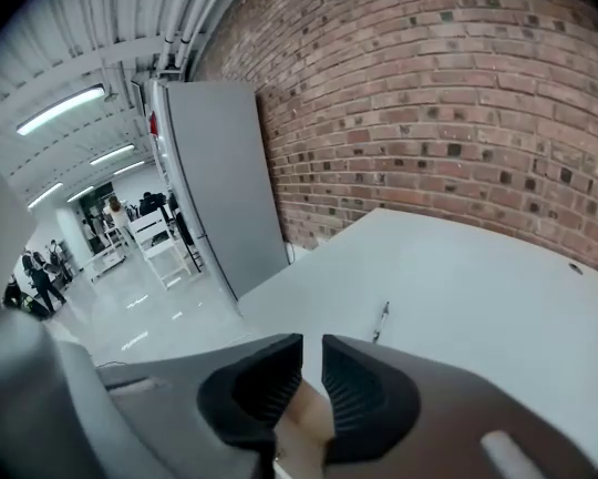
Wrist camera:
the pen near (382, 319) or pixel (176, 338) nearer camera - the pen near (382, 319)
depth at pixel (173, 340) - 40.7 inches
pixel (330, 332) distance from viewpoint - 8.6 inches
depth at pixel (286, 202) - 46.2 inches
